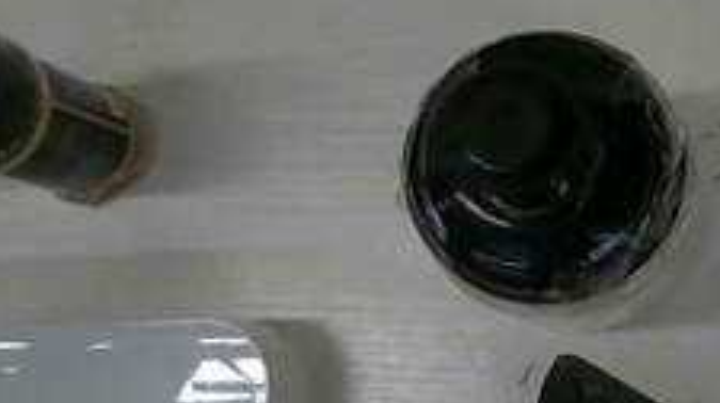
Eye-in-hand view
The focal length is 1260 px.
How wide does the hand have to open to take the short dark bottle at (548, 164), in centimetres?

5.7 cm.

